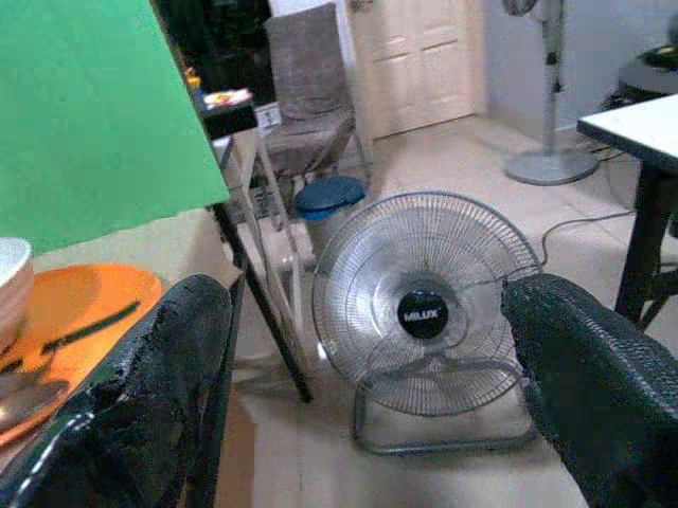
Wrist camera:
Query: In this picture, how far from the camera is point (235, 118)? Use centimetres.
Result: Roughly 79.2 cm from the viewpoint.
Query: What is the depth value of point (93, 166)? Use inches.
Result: It's about 18.8 in away.
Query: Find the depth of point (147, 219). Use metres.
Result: Looks like 0.514 m.
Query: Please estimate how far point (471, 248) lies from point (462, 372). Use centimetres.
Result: 24.7 cm
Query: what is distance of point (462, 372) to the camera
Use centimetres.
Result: Looks like 81.7 cm.
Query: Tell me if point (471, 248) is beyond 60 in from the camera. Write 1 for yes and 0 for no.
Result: 0
